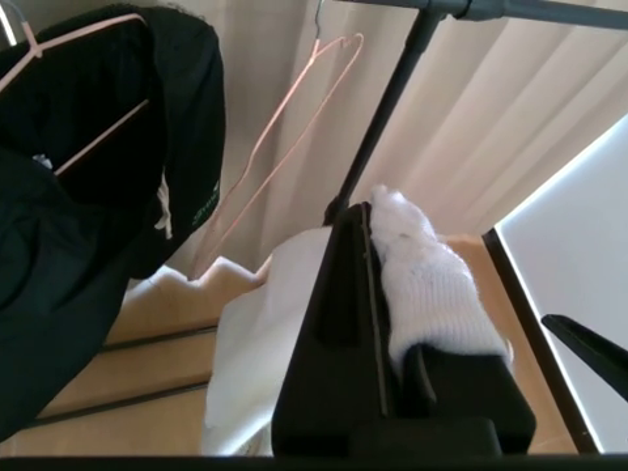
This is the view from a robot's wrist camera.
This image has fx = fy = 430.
How far apart are pixel (618, 115) and pixel (461, 151) in real space, point to point? In m, please. Round it.
I get 0.5 m.

please estimate depth for pixel (153, 343)
In m, please. Round it.
1.4 m, roughly.

camera to pixel (592, 206) distance pls
In m, please. Round it.
Somewhere near 1.3 m.

What depth does the camera see pixel (207, 287) at? In m, please. Round it.
Pixel (207, 287) sits about 1.5 m away.

Could you estimate how far pixel (492, 270) is from the camera? In m, please. Round it.
Around 1.8 m.

